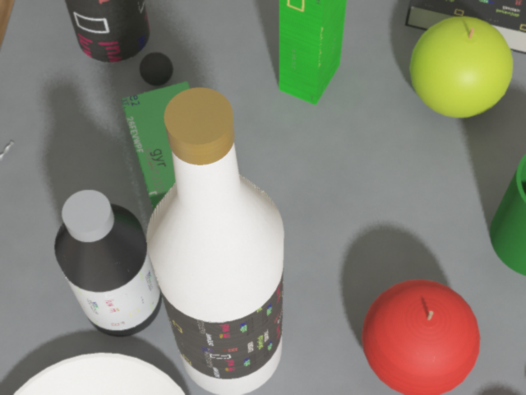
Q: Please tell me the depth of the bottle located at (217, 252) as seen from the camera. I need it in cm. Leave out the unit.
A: 43
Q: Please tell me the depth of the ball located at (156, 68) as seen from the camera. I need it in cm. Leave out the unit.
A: 72
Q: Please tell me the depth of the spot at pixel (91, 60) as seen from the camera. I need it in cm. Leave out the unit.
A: 76
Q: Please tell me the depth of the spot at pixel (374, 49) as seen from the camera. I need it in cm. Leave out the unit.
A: 76
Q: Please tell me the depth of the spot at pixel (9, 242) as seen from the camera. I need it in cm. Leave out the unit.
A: 68
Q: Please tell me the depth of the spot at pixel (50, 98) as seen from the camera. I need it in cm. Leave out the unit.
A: 74
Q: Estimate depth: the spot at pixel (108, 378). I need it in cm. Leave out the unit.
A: 61
